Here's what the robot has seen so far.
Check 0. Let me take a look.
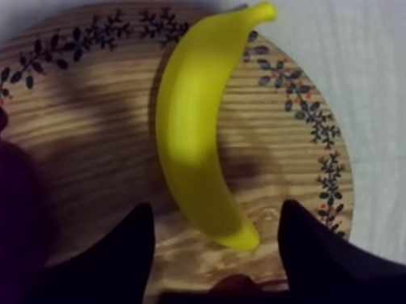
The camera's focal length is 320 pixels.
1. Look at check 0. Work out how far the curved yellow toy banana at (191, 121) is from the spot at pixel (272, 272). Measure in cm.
14.7cm.
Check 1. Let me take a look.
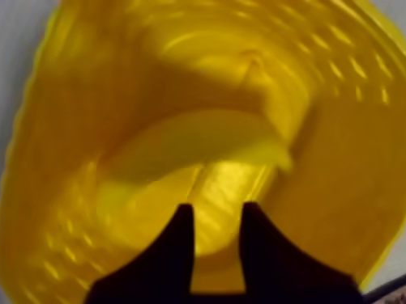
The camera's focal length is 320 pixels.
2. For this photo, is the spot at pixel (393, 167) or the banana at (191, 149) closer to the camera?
The spot at pixel (393, 167).
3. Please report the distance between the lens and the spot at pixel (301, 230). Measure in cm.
19.8cm.
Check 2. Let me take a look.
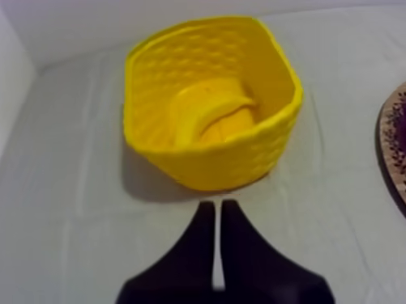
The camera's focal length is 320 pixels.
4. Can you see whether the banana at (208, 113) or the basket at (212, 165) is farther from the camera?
The banana.
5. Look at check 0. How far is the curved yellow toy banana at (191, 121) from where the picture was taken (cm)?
17.1cm.
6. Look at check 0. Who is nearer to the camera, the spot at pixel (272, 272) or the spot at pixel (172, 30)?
The spot at pixel (172, 30).
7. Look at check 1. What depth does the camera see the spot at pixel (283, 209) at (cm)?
21.9cm.
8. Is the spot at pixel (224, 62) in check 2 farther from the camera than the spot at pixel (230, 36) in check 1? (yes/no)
Yes.
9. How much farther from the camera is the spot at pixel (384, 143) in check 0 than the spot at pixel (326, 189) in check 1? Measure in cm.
5.5cm.
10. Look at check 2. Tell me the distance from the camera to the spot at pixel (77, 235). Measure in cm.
39.1cm.
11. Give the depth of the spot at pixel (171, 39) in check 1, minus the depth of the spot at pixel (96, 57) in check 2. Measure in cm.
-44.2cm.
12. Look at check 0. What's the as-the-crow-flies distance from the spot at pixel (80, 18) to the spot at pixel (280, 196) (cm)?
18.5cm.
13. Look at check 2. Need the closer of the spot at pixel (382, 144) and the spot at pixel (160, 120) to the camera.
The spot at pixel (382, 144).
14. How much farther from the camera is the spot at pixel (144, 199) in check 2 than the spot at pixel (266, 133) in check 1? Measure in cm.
18.3cm.
